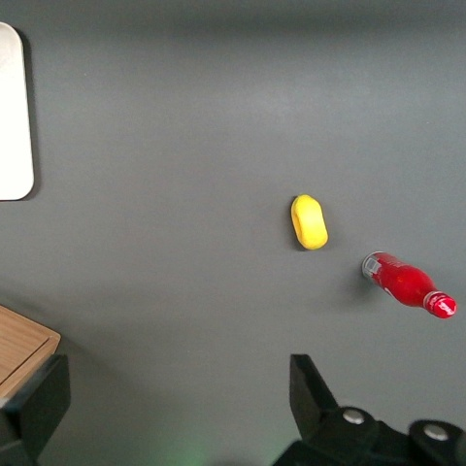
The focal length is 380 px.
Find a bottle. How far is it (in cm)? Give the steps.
Pixel: (400, 279)
Endpoints: (399, 301), (420, 270)
Apparent size = sqrt((420 - 399)**2 + (301 - 270)**2) = 37 px
Physical size ~ 5.0 cm
Distance from the camera = focal length * physical size / apparent size = 380 * 5.0 / 37 = 51.4 cm
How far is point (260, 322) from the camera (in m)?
0.63
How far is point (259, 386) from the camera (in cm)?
64.7
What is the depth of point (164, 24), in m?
0.56
